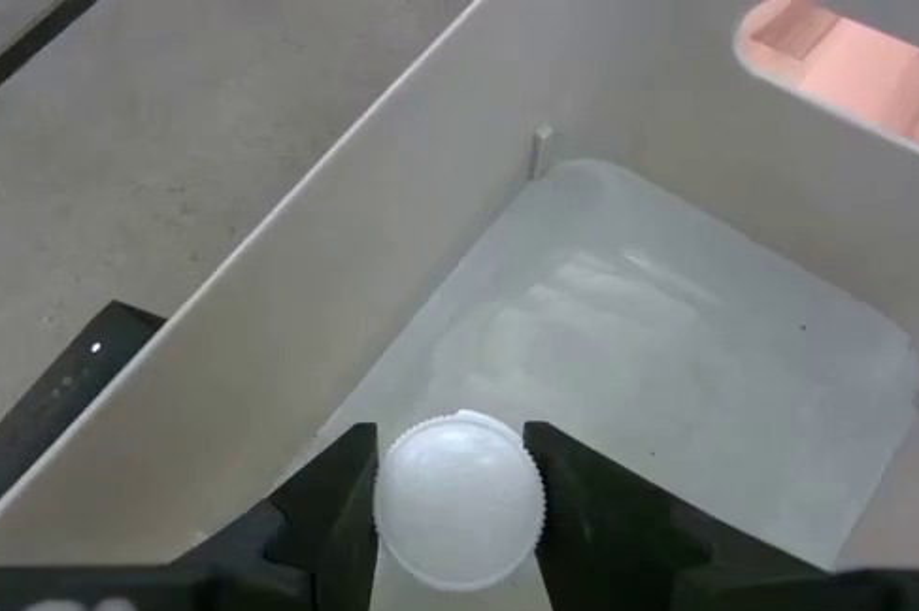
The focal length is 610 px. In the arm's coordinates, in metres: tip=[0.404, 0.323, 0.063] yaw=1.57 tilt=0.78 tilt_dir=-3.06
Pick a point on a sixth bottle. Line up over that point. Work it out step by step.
Sixth bottle: pixel (461, 500)
Going straight down, the gripper lands at: (459, 452)
Error right in the picture ≈ 0.000 m
Error up in the picture ≈ -0.012 m
Picture right, in the arm's axes = (cos(yaw), sin(yaw)) = (cos(1.57), sin(1.57)) = (0.001, 1.000)
Picture up, in the arm's axes = (-sin(yaw), cos(yaw)) = (-1.000, 0.001)
Move = error right × picture right + error up × picture up = 0.000 × (0.001, 1.000) + (-0.012) × (-1.000, 0.001) = (0.012, 0.000) m
Target = tip + move = (0.404, 0.323) + (0.012, 0.000) = (0.416, 0.323) m
Length of the move = √(0.012² + 0.000²) = 0.012 m
Already lined up (within 0.02 m)? 0.012 < 0.02, so yes
